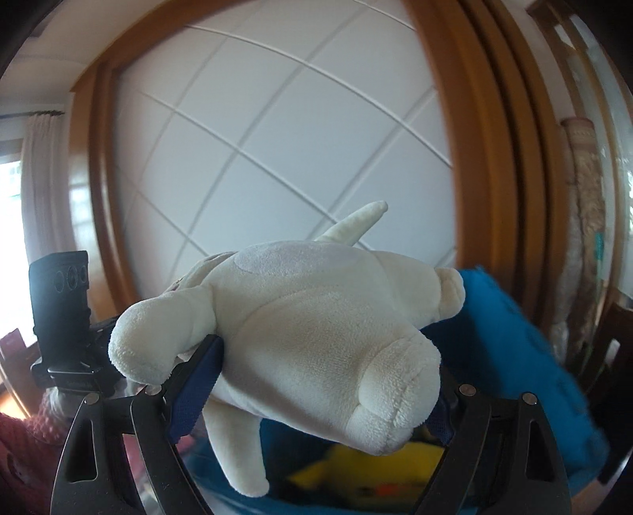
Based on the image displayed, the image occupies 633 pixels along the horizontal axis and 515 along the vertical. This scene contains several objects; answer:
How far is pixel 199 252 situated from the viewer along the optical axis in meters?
0.95

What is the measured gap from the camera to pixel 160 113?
2.599 ft

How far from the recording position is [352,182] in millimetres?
770

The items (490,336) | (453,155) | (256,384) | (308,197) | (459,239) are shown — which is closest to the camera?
(256,384)

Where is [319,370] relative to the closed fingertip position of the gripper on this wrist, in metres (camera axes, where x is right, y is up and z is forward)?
(0.002, 0.000, -0.045)

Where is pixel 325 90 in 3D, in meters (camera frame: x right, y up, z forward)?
(0.051, 0.627, 0.681)

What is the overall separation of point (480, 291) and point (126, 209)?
147.8 cm

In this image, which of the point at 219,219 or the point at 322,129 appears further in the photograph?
the point at 219,219

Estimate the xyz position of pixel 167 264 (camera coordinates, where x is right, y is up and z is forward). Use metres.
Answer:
(-0.669, 0.026, 1.005)

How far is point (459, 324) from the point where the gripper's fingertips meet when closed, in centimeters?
59.9

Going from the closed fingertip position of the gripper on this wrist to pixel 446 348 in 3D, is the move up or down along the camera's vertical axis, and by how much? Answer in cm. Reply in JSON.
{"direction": "down", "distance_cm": 18.2}

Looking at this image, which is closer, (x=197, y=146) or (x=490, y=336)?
(x=490, y=336)

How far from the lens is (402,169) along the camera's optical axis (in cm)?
72.5

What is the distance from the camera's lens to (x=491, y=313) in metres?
0.40

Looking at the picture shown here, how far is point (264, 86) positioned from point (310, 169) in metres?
0.39

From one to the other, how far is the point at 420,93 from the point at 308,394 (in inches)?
36.78

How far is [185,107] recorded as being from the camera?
2.526 ft

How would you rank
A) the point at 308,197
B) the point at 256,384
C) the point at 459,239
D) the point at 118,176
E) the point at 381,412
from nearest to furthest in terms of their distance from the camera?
the point at 381,412, the point at 256,384, the point at 459,239, the point at 308,197, the point at 118,176

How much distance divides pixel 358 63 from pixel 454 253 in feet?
2.53

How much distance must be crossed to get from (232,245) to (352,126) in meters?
0.62

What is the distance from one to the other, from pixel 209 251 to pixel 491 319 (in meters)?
0.97

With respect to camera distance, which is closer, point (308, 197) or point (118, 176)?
point (308, 197)

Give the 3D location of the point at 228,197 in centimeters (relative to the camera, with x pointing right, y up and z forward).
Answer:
(-31.0, 27.6, 86.1)

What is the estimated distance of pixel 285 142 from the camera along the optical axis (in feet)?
2.51

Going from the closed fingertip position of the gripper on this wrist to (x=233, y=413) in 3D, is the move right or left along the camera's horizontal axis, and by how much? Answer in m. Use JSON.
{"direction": "left", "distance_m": 0.045}

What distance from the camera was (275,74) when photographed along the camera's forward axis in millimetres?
684

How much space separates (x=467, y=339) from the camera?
0.52m
